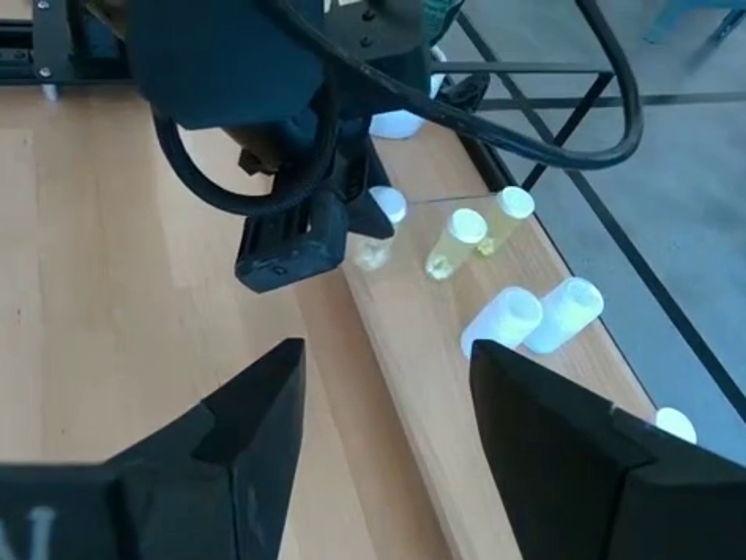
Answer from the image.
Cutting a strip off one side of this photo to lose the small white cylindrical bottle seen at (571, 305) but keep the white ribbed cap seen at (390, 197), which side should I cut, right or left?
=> Right
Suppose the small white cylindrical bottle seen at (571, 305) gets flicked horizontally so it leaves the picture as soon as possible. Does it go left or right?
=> Right
